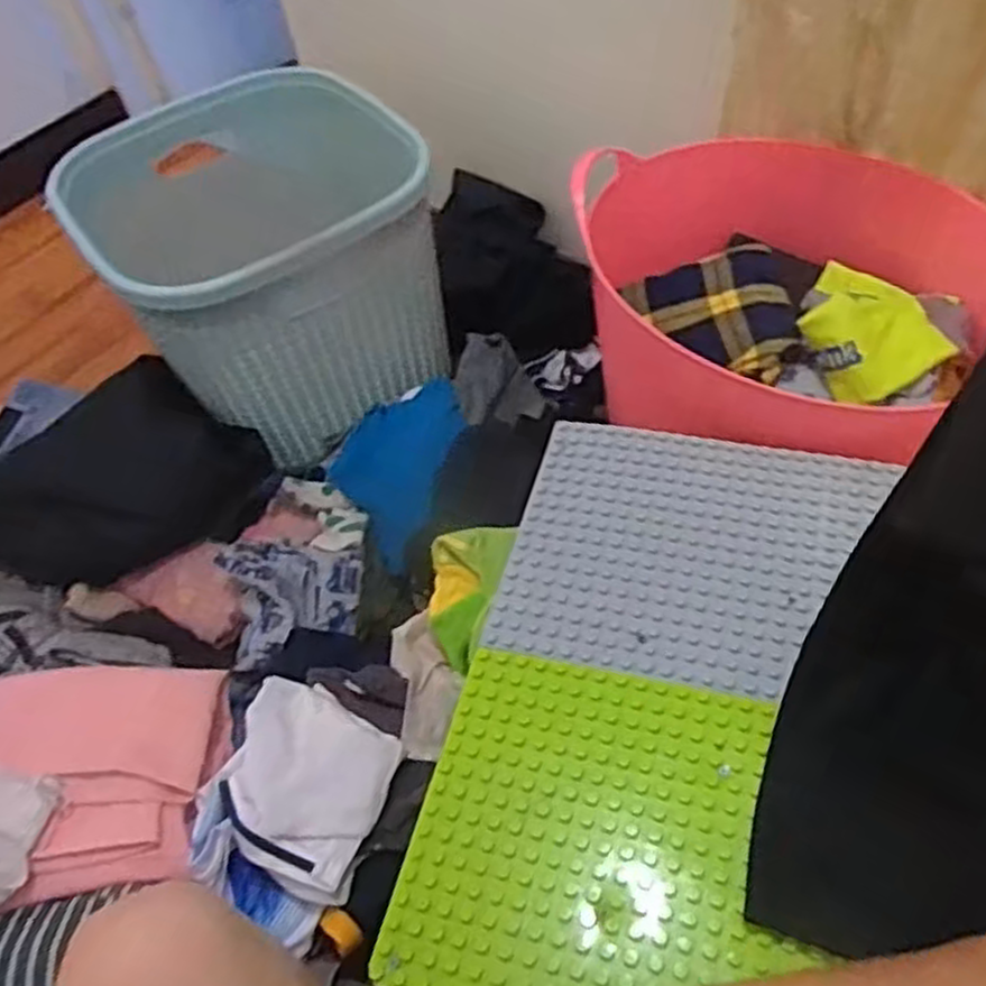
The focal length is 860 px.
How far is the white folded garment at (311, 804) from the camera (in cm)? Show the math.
Endpoints: (336, 696), (261, 867)
Actual span ≈ 17.8 cm
Span in the image = sqrt((336 - 261)^2 + (867 - 696)^2) = 187 px
Depth = focal length * actual span / span in the image = 860 * 17.8 / 187 = 81.9 cm
